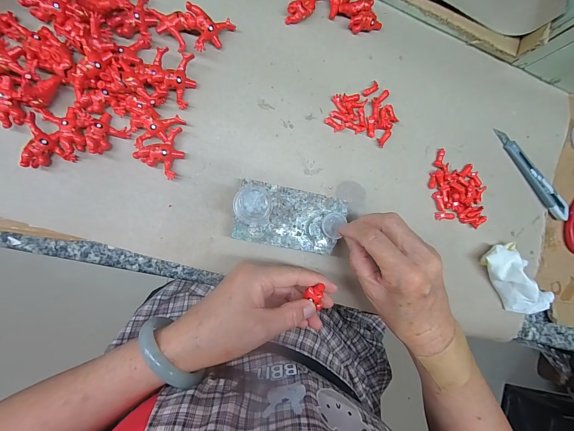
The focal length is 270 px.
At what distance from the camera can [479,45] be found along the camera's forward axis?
33.1 cm

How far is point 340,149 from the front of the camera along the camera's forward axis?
0.993 feet

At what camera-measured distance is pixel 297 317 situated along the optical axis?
23.1cm

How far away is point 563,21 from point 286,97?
309 mm

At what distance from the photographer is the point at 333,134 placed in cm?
30.1

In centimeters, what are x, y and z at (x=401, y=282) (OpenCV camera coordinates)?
(9.0, 5.3, 21.2)

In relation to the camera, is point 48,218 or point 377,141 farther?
point 377,141

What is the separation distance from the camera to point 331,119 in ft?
0.978

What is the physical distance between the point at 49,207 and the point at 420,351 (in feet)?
1.188

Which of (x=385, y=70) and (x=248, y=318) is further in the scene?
(x=385, y=70)

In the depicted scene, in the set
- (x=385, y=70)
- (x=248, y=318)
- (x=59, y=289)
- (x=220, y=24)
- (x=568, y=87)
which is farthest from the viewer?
(x=59, y=289)

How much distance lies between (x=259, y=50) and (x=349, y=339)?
39.0 centimetres

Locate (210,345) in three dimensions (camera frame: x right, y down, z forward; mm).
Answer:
(-58, 99, 205)

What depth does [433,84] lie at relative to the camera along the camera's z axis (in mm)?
327

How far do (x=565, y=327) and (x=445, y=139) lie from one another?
0.304 metres

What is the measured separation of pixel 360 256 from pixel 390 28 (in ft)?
0.896

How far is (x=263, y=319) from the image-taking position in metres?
0.217

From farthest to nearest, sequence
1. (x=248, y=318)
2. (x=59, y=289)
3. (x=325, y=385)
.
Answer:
1. (x=59, y=289)
2. (x=325, y=385)
3. (x=248, y=318)

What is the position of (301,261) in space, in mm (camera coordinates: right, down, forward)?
(16, 49, 292)

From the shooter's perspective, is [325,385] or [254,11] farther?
[254,11]

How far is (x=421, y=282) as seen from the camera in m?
0.209

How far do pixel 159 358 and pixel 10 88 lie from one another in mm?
267

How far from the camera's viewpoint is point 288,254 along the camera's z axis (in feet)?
0.953
